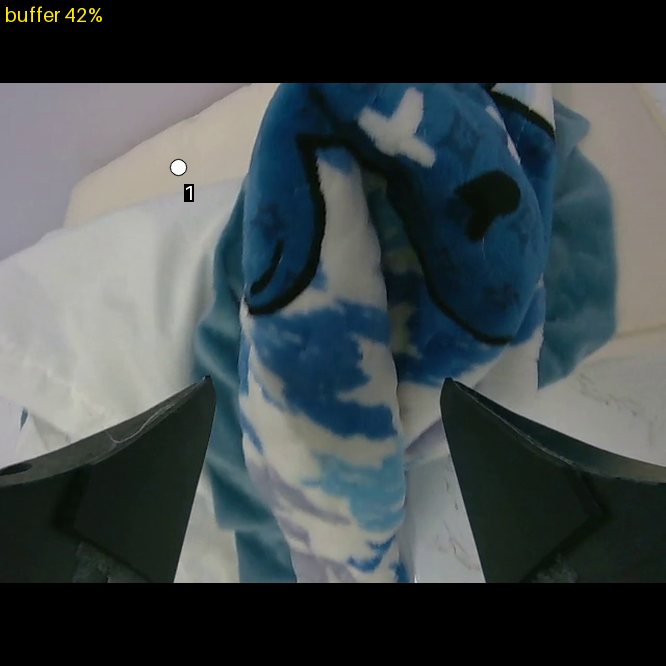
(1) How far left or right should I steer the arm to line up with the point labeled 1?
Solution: Left: 12.7cm
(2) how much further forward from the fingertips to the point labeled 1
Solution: 25.1cm
